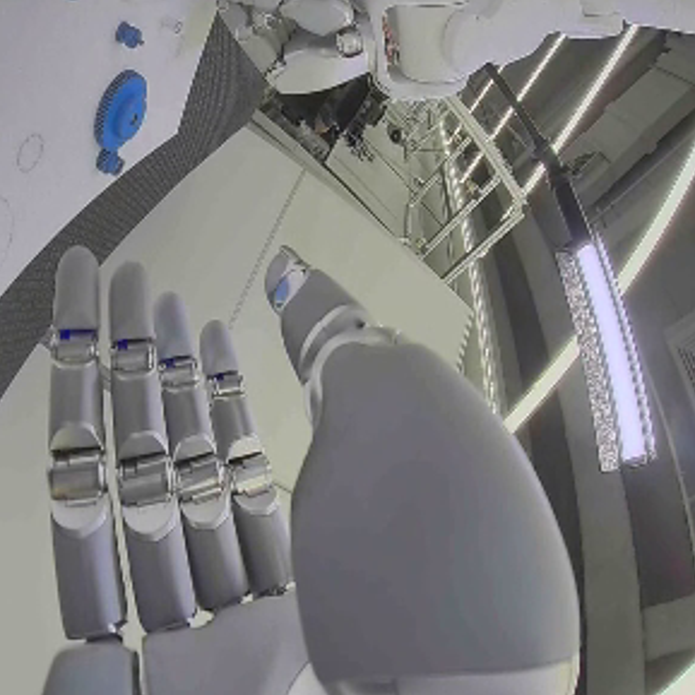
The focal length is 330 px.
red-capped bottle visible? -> No
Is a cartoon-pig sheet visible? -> No
Depth estimate for the point at (318, 208), please. In feet, please. -> 4.4 ft
the point at (378, 239) further than 10 ft from cam -> No
